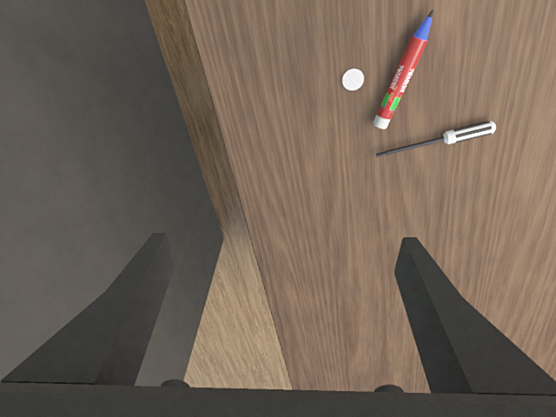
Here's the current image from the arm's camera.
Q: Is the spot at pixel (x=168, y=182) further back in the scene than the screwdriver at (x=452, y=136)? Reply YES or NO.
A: YES
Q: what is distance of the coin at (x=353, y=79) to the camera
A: 361 millimetres
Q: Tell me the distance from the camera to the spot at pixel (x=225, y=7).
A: 334 millimetres
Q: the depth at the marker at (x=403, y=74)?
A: 344 millimetres
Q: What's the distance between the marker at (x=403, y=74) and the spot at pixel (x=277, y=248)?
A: 262 millimetres
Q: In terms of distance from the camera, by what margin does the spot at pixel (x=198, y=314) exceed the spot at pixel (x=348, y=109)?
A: 717 millimetres
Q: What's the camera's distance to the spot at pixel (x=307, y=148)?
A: 408 millimetres
